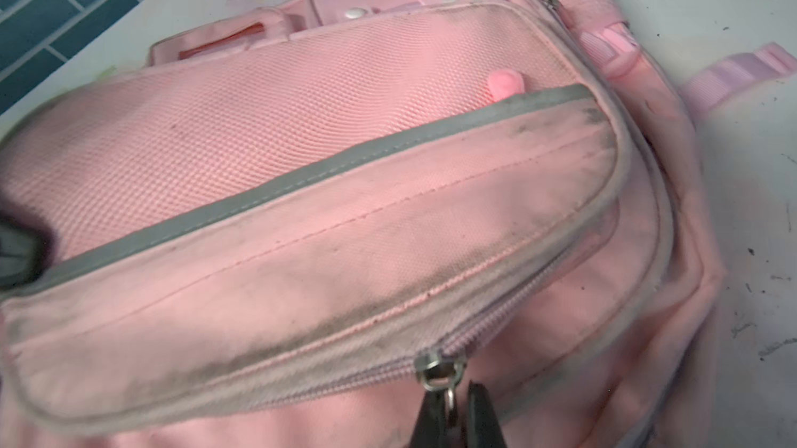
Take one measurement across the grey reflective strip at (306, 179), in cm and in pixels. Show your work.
Actual size ≈ 20.8 cm
Edges: (46, 271), (579, 84)
Apparent size = √((579 - 46)² + (271 - 84)²) = 565 px
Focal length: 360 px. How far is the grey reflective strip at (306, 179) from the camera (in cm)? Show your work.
Depth = focal length × actual size / apparent size = 360 × 20.8 / 565 = 13.3 cm
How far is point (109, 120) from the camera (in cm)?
16.6
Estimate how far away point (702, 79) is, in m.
0.26
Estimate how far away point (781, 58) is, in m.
0.25
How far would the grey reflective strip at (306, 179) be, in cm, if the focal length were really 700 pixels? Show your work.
Depth = focal length × actual size / apparent size = 700 × 20.8 / 565 = 25.8 cm
